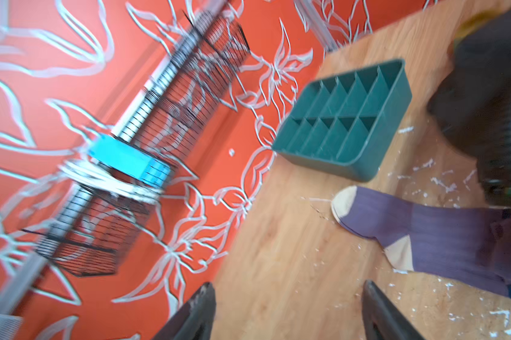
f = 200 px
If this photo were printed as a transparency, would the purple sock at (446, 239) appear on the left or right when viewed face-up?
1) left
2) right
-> 2) right
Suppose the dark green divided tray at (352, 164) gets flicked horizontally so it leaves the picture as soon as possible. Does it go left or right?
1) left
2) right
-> 2) right
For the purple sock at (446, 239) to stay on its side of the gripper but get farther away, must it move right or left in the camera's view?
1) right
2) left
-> 1) right
